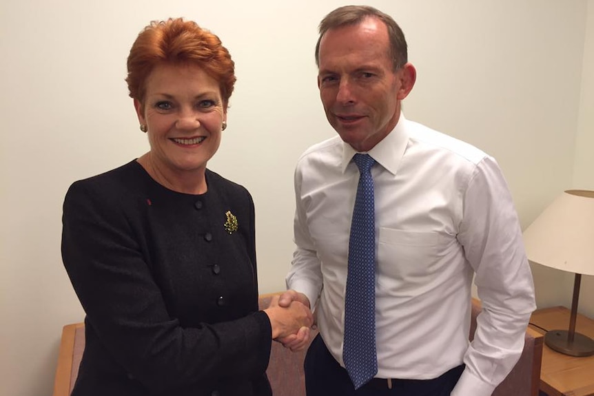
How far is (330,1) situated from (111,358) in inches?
65.1

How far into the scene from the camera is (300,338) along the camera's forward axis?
127cm

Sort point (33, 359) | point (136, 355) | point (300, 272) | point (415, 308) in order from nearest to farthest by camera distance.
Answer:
point (136, 355)
point (415, 308)
point (300, 272)
point (33, 359)

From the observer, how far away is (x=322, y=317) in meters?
1.50

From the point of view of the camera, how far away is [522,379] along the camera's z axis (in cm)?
187

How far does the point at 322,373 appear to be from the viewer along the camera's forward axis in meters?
1.46

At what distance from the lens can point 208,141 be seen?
1.14 meters

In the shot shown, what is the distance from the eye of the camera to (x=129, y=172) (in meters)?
1.10

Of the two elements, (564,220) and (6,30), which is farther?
(564,220)

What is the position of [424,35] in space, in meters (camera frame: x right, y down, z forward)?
(0.60, -0.77, 2.23)

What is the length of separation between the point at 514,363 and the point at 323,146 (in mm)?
832

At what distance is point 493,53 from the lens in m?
2.38

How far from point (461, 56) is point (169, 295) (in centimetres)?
190

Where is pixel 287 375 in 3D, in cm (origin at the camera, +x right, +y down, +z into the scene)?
(-4, 77, 205)

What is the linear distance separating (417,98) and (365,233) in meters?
1.24

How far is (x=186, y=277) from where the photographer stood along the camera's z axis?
1.10 metres

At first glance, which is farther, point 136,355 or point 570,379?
point 570,379

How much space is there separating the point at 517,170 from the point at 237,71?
1616 millimetres

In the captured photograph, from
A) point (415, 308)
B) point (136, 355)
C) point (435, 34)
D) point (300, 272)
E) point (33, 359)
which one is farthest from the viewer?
point (435, 34)

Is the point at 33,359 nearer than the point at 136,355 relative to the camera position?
No

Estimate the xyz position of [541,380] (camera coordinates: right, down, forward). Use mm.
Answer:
(1070, 797, 2057)

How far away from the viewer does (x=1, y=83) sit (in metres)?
1.67

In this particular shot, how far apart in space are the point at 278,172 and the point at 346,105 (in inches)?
36.9
